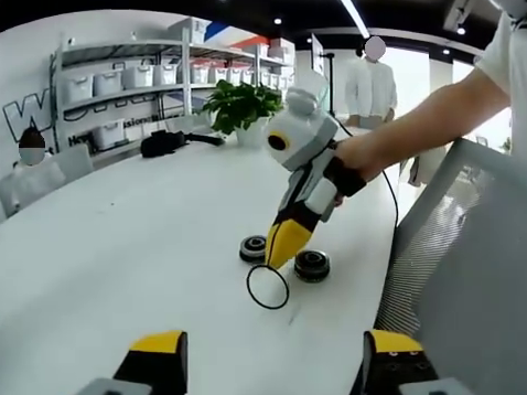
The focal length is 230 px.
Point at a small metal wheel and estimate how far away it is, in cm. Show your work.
Position in the image: (311, 262)
Edge pixels: (294, 266), (329, 266)
Span in pixels = 329 - 294 = 35 px
True span ~ 3.9 cm
Distance from the camera = focal length * true span / span in pixels = 230 * 3.9 / 35 = 25.6 cm
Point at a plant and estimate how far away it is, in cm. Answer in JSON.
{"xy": [239, 105], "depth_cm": 81.0}
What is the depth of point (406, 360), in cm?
7.3
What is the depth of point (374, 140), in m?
0.269
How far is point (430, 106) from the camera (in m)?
0.258
